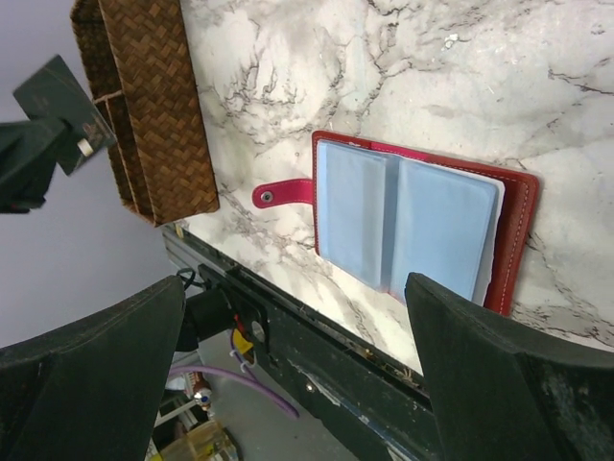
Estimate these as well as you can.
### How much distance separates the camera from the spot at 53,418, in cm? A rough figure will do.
around 7 cm

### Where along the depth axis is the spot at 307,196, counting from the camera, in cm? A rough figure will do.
around 31 cm

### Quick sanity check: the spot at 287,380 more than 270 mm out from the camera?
yep

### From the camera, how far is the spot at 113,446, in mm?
around 92 mm

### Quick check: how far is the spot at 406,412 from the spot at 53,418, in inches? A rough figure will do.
around 11 in

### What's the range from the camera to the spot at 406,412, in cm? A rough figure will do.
around 30 cm

